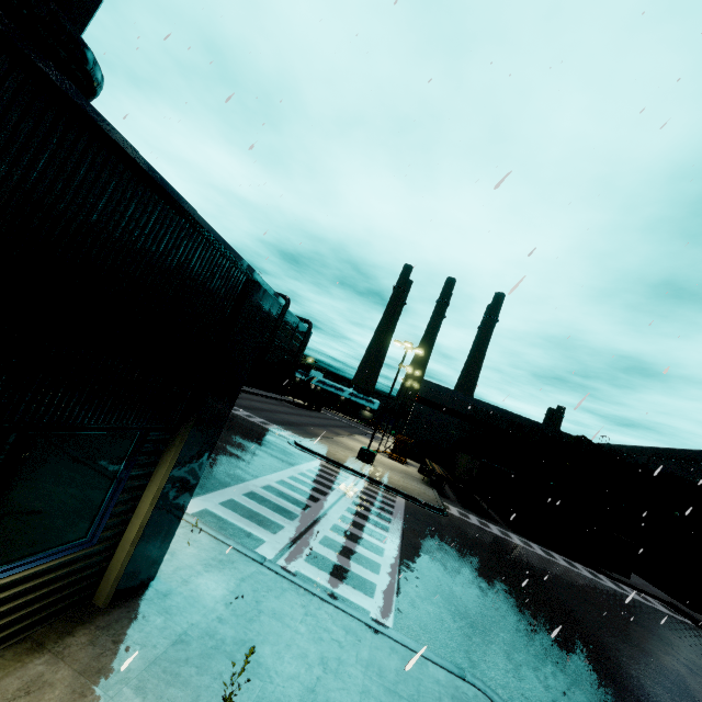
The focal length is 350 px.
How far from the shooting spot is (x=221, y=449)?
15523 millimetres

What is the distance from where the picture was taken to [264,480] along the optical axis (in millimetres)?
13656

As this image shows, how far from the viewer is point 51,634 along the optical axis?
4.02 meters

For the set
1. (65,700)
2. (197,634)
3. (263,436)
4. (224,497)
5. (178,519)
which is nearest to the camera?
(65,700)

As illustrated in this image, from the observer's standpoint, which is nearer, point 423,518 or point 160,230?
point 160,230

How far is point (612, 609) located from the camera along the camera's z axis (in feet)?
52.7

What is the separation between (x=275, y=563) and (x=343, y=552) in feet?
10.9

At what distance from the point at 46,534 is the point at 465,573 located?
42.9 feet

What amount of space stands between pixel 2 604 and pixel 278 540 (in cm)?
643

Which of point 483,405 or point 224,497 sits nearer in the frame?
point 224,497

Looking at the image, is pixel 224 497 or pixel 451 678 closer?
pixel 451 678

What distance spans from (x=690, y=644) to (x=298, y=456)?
20.1 metres

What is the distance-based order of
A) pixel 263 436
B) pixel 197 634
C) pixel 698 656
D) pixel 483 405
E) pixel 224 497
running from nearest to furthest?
1. pixel 197 634
2. pixel 224 497
3. pixel 698 656
4. pixel 263 436
5. pixel 483 405

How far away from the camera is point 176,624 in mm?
4879

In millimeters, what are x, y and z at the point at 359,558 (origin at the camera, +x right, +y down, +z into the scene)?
(238, 6019, 10164)

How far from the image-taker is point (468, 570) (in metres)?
13.1

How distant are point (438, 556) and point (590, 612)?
23.2 ft

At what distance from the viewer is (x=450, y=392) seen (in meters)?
47.9

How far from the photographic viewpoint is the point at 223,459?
46.7 feet

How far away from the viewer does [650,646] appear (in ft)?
43.1

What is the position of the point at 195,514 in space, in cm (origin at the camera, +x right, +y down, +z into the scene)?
(-387, 409, 875)

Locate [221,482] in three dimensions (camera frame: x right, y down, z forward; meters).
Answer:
(-4.31, 4.35, 11.64)

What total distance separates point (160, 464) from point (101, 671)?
7.25 feet
